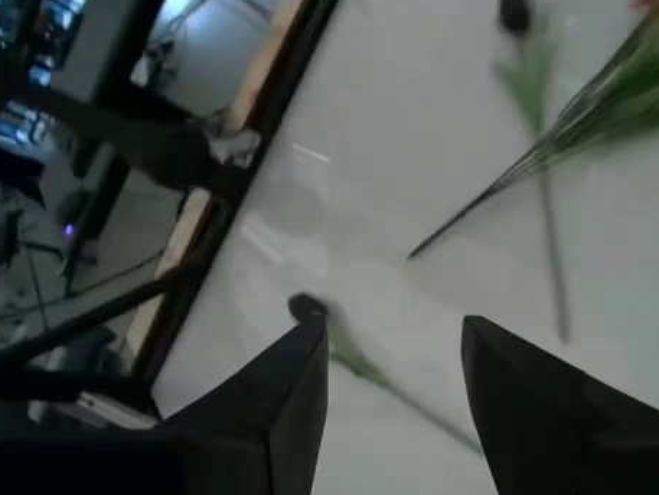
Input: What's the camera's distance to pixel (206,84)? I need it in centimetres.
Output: 313.3 cm
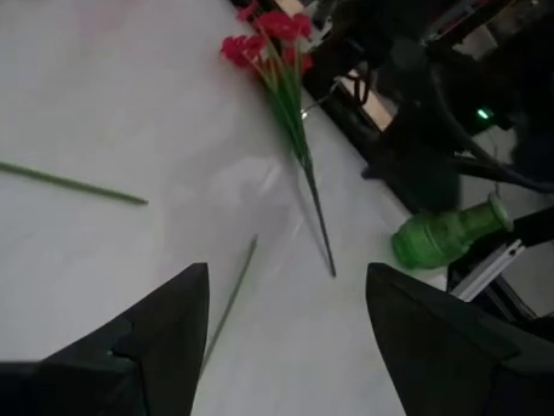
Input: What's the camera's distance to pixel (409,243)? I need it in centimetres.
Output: 52.5 cm
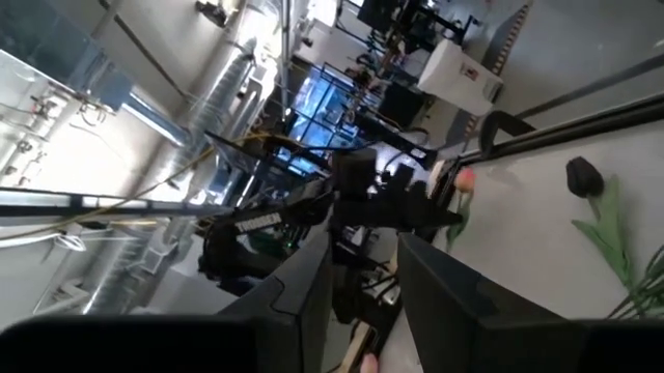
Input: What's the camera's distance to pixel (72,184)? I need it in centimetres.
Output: 288.1 cm
